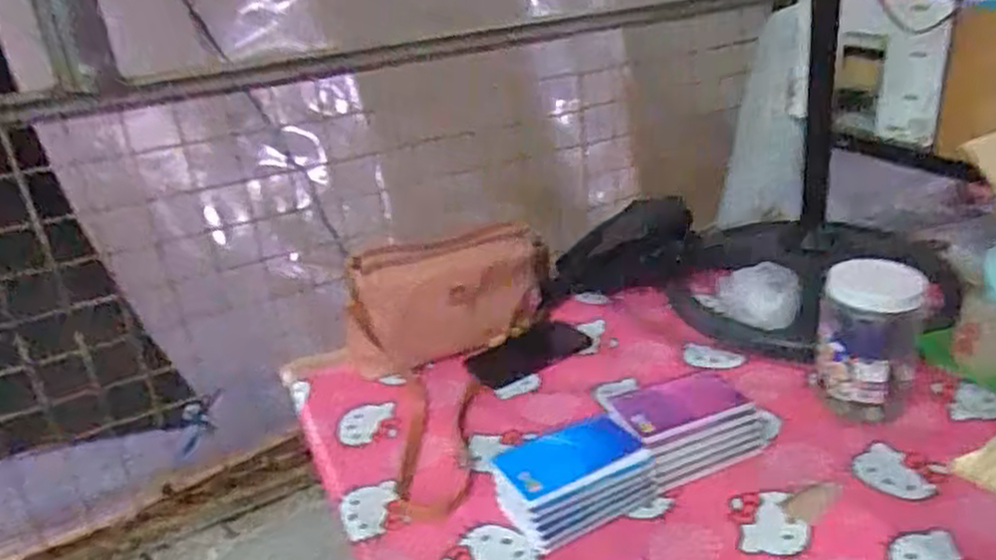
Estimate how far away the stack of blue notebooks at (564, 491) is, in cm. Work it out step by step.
Opposite edges: (501, 512), (641, 442)
True size ~ 15.2 cm
Size in pixels = sqrt((641 - 501)**2 + (512 - 442)**2) = 157 px
Focal length ~ 770 px
Depth = focal length * true size / size in pixels = 770 * 15.2 / 157 = 74.5 cm
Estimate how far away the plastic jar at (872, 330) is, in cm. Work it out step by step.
Opposite edges: (883, 259), (851, 420)
True size ~ 18.2 cm
Size in pixels = sqrt((883 - 851)**2 + (420 - 259)**2) = 164 px
Depth = focal length * true size / size in pixels = 770 * 18.2 / 164 = 85.5 cm
